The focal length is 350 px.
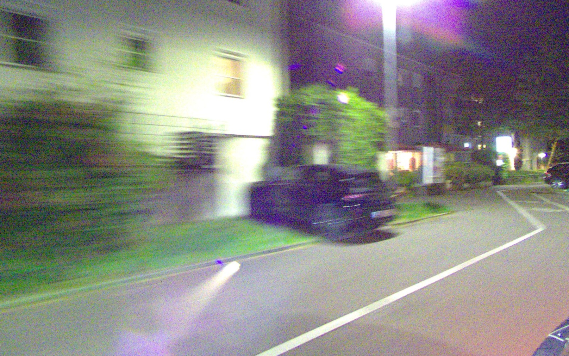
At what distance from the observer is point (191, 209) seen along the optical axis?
7573 mm

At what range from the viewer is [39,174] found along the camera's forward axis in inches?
162

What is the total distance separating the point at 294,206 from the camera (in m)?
7.91

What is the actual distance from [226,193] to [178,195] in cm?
120

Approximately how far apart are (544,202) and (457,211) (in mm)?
5738

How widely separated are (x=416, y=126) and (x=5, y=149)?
27.9m

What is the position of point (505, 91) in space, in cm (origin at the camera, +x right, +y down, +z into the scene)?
(1794, -676, 2842)

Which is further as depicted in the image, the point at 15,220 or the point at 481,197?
the point at 481,197

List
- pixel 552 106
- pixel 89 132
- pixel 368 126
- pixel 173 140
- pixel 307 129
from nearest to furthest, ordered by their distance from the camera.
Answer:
pixel 89 132, pixel 173 140, pixel 307 129, pixel 368 126, pixel 552 106

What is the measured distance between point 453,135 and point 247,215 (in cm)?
3441

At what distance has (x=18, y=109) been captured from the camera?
4.38 metres

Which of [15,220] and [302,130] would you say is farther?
[302,130]

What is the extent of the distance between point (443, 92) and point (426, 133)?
6.84 metres

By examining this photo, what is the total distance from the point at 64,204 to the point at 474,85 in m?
34.3

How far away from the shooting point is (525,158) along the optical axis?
4253 centimetres

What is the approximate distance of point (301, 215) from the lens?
7834mm

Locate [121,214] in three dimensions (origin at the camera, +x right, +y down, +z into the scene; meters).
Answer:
(-2.22, 0.47, 4.75)

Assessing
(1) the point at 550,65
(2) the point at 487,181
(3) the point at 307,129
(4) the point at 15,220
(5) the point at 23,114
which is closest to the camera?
(4) the point at 15,220

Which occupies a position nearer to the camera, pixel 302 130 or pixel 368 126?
pixel 302 130

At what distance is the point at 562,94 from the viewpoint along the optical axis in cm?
1937

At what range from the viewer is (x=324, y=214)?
727 cm

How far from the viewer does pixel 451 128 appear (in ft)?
113

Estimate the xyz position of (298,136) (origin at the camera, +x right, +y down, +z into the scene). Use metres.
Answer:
(0.44, -1.23, 10.73)
